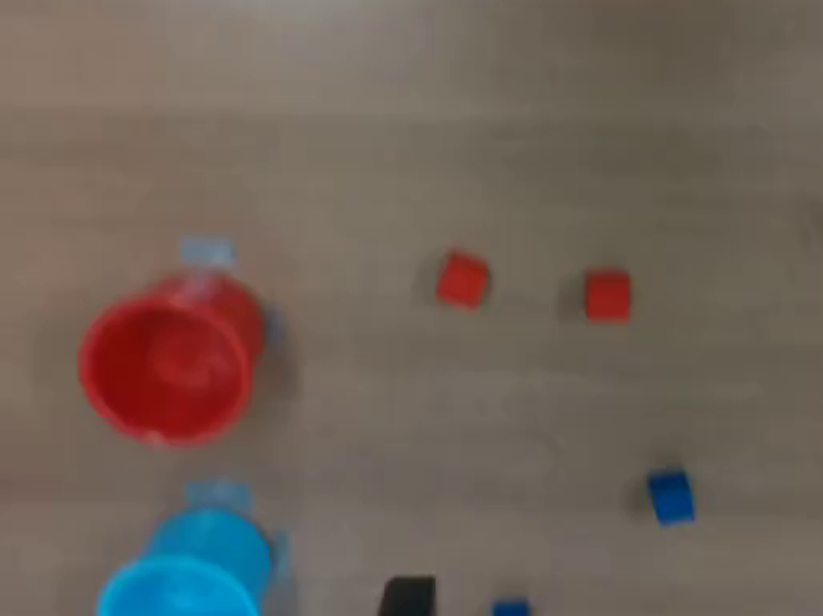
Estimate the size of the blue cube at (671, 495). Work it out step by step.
Real size ≈ 3.5 cm
Edge pixels: (667, 470), (676, 524)
Size in the image = √((676 - 667)² + (524 - 470)²) = 55 px
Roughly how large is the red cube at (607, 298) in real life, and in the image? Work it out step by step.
Real size ≈ 3.2 cm
Edge pixels: (607, 271), (607, 320)
Size in the image = 320 - 271 = 49 px
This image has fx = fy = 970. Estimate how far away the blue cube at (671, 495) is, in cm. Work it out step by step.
Depth = focal length × real size / size in the image = 970 × 3.5 / 55 = 61.7 cm
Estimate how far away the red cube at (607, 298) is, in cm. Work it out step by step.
Depth = focal length × real size / size in the image = 970 × 3.2 / 49 = 63.3 cm
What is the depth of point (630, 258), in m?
0.619
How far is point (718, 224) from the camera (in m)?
0.613
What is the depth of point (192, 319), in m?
0.616
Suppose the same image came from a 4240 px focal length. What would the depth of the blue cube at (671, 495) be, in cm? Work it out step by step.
Depth = focal length × real size / size in the image = 4240 × 3.5 / 55 = 269.8 cm
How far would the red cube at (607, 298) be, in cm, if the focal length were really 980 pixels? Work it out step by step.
Depth = focal length × real size / size in the image = 980 × 3.2 / 49 = 64.0 cm
